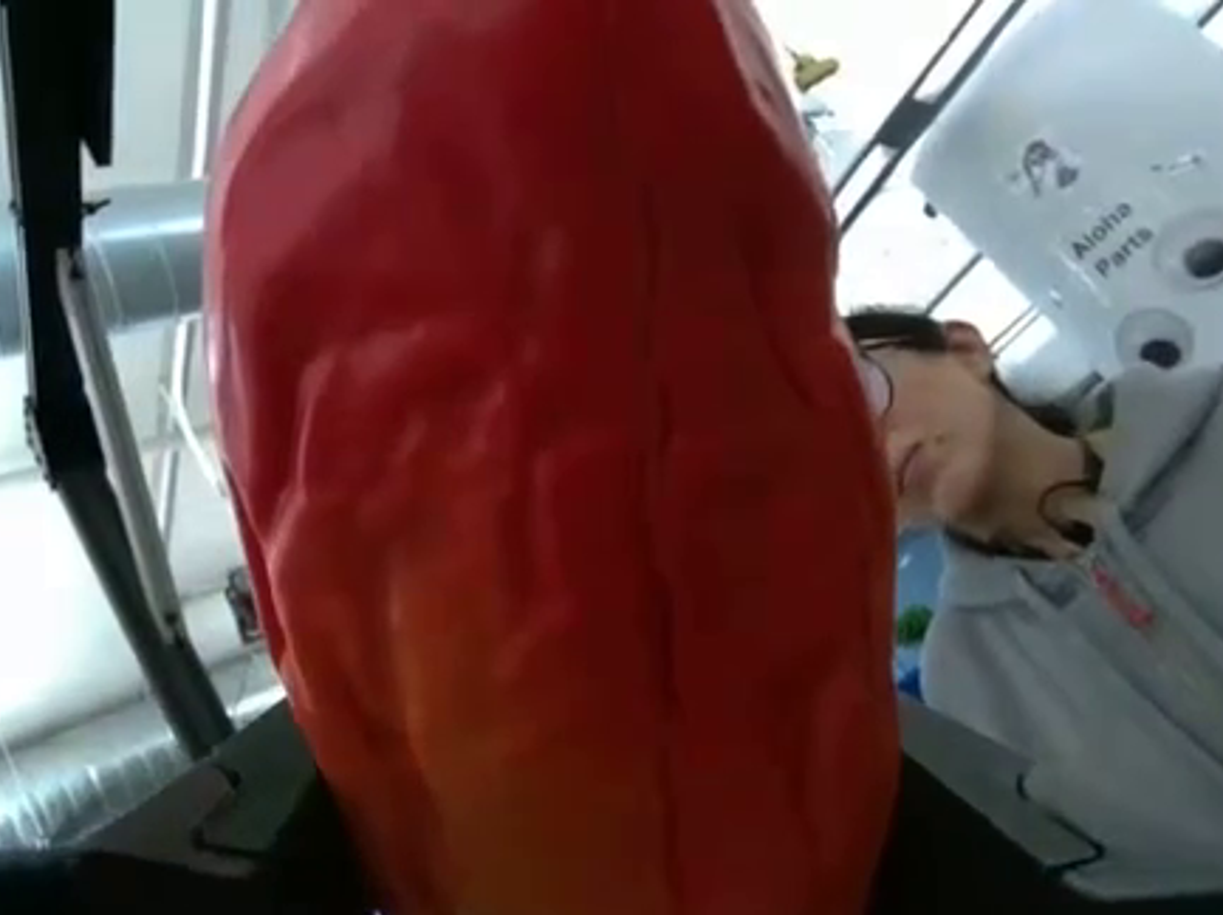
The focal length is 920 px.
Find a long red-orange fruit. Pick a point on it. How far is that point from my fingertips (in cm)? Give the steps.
Where the fingertips would meet: at (589, 677), depth: about 11.0 cm
Long red-orange fruit: at (557, 470), depth: about 6.4 cm
Forward = object depth - fingertip depth = 6.4 - 11.0 = -4.6 cm
Right of the fingertips: about -0.6 cm
Down from the fingertips: about -2.2 cm
Straight-line distance = sqrt(forward^2 + right^2 + down^2) = sqrt((-4.6)^2 + (-0.6)^2 + (-2.2)^2) = 5.1 cm
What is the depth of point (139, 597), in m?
0.697
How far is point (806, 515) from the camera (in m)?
0.066
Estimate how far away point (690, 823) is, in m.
0.071
